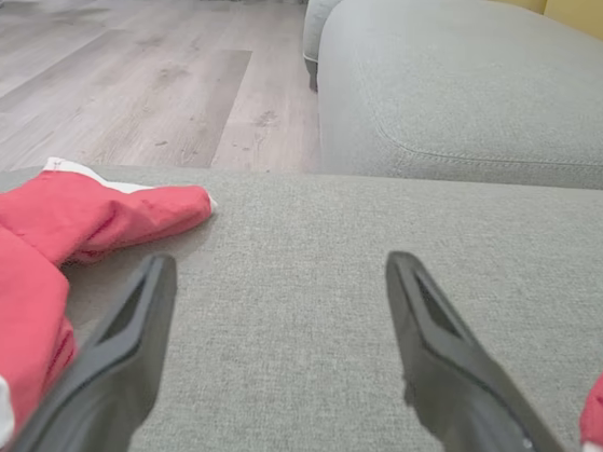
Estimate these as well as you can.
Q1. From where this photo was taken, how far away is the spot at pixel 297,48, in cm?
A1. 240.3 cm from the camera.

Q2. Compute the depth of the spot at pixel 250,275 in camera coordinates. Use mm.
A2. About 282 mm from the camera.

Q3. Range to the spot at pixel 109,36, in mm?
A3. I'd say 2436 mm.

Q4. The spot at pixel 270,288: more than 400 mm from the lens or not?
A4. No.

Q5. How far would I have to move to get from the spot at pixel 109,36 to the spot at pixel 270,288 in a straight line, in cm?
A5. roughly 251.4 cm

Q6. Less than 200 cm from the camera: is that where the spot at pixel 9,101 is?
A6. Yes.

